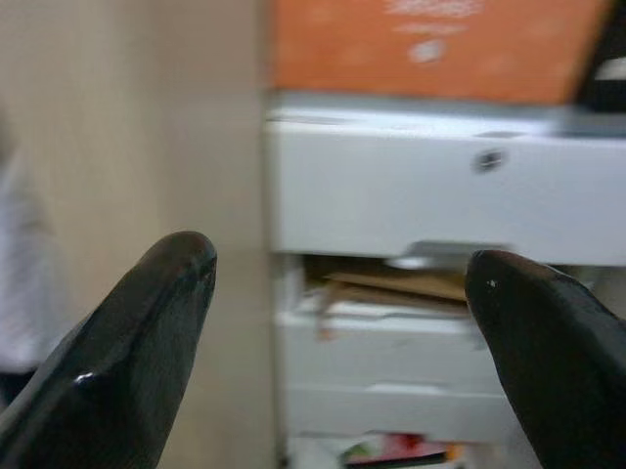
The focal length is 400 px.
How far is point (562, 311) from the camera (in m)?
0.067
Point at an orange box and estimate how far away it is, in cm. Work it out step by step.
Pixel: (507, 51)
Edges: (276, 52), (591, 52)
Span in the image = 591 - 276 = 315 px
Actual span ~ 26.3 cm
Distance from the camera = focal length * actual span / span in the image = 400 * 26.3 / 315 = 33.4 cm
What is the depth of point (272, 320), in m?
0.525
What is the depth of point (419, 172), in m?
0.390
